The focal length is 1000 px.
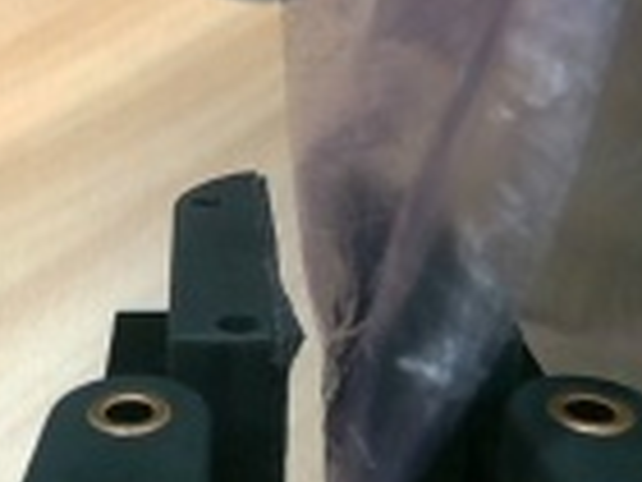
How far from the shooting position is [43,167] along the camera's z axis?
26.9cm

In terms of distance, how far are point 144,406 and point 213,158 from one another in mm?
210

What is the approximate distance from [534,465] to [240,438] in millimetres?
25

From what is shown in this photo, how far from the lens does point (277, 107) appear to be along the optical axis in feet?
0.979

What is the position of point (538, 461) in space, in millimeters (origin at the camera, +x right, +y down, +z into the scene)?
(15, 15, 72)

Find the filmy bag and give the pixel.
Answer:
(442, 158)

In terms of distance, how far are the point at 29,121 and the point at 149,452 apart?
0.227 m

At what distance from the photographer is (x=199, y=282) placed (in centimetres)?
9.1

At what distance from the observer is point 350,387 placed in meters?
0.088

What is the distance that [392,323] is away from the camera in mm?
87

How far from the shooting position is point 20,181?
0.265m

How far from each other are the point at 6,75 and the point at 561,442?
251 mm

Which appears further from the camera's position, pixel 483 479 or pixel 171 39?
pixel 171 39

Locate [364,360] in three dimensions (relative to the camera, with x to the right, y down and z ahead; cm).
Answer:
(0.4, 1.0, 8.8)

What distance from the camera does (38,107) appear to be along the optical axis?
0.283 meters

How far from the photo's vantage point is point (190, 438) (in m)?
0.071
